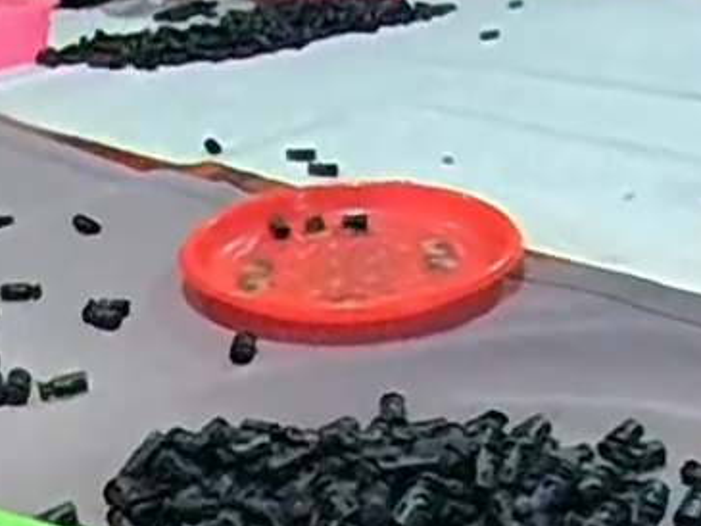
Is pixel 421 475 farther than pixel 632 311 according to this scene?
No

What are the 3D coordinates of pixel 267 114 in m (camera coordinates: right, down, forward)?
(-0.095, -0.172, 1.350)

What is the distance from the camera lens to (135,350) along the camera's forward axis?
2.423ft

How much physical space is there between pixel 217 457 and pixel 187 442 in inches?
0.95

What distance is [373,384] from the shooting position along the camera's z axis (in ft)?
2.157

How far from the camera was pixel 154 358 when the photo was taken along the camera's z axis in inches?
28.74

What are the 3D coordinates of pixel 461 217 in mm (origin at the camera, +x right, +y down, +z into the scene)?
(85, -34, 891)

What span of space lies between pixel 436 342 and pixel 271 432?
0.162m

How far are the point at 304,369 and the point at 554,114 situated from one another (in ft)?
1.989

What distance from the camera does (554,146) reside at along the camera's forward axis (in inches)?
41.91

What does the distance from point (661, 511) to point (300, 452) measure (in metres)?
0.169

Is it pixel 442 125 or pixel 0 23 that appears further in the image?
pixel 0 23

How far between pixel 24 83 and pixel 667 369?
1222mm

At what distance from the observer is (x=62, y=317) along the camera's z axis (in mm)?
776

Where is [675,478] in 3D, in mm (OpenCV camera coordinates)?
(155, 103, 557)

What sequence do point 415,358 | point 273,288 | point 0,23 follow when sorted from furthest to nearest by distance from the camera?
1. point 0,23
2. point 273,288
3. point 415,358

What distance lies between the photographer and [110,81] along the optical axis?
159.4 centimetres

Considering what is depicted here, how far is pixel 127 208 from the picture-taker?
0.957 metres

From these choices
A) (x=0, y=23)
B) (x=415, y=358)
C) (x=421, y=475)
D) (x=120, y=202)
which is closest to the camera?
(x=421, y=475)

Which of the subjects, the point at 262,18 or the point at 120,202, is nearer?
the point at 120,202

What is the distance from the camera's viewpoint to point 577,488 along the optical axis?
513 millimetres

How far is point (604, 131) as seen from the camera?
112.7 centimetres

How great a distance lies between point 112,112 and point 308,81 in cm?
29.5
